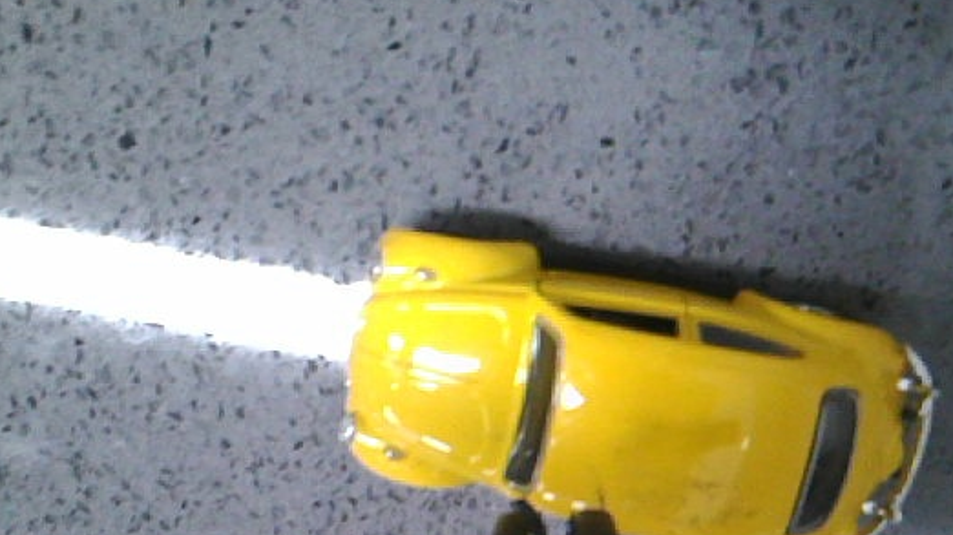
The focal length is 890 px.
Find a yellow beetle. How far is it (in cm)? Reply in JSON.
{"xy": [758, 422], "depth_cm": 14.7}
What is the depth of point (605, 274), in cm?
18.2
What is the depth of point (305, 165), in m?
0.180
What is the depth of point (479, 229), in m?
0.181
